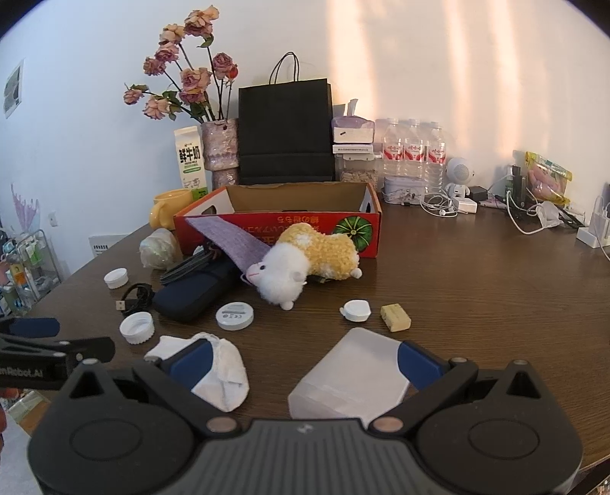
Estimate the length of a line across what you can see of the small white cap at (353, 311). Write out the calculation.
Real span ~ 3.3 cm
Edges: (339, 311), (371, 311)
Span in pixels = 371 - 339 = 32 px
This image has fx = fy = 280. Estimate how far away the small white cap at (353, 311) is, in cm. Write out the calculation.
Depth = focal length * real span / span in pixels = 280 * 3.3 / 32 = 28.9 cm
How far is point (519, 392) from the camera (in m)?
0.07
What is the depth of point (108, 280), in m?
0.37
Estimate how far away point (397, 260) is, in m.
0.42
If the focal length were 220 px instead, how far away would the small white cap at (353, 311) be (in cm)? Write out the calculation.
Depth = focal length * real span / span in pixels = 220 * 3.3 / 32 = 22.7 cm
